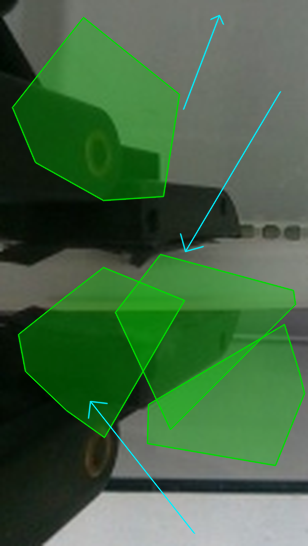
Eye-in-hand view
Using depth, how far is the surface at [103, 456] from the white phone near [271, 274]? They're about 3.3 cm apart.
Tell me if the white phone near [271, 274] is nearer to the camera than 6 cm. no
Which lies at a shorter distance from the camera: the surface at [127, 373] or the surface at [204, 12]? The surface at [127, 373] is closest.
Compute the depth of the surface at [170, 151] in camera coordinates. Roughly 16.6 cm.
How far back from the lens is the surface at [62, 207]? I'd estimate 8.0 cm.
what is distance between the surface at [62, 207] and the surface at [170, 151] It comes to 9.1 cm.
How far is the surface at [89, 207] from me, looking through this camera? The surface at [89, 207] sits about 7.9 cm away.
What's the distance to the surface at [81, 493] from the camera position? 7.5 cm from the camera.
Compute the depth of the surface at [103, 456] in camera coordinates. Its depth is about 7.9 cm.
